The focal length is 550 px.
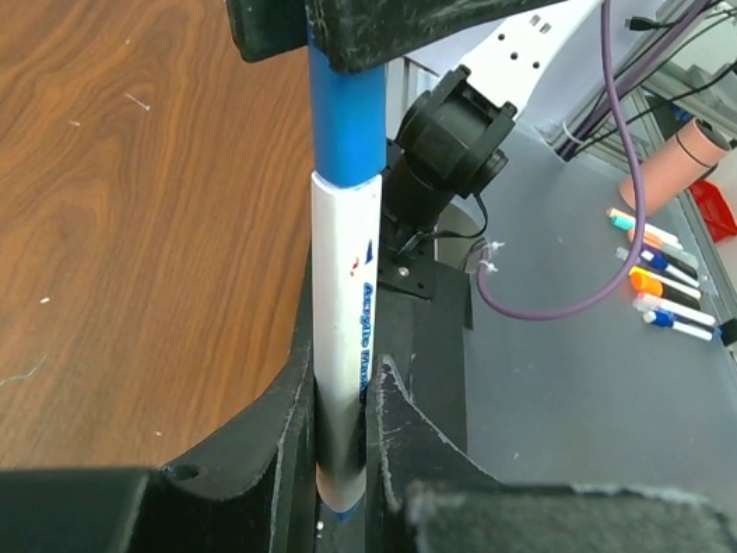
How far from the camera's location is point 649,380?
56.8 cm

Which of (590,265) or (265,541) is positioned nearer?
(265,541)

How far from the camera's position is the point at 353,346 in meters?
0.115

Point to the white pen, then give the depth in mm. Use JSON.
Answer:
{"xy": [346, 311], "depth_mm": 109}

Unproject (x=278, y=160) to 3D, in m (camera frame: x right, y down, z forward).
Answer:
(-0.084, -0.109, 0.514)

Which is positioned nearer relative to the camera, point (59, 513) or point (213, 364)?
point (59, 513)

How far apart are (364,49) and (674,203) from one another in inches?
36.48

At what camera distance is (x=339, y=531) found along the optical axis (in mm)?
342

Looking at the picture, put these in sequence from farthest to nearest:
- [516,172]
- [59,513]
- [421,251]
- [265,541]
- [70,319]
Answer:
[516,172]
[421,251]
[70,319]
[265,541]
[59,513]

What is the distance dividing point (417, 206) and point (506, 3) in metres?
0.401

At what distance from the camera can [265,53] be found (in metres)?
0.080

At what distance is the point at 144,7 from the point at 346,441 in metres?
0.573

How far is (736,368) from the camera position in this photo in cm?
66.3

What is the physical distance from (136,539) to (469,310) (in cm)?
48.0

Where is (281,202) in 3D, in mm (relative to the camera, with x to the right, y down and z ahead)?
(-77, -66, 484)

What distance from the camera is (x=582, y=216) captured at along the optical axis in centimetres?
69.8

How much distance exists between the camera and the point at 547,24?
1.327 feet

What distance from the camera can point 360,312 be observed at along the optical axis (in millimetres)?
111
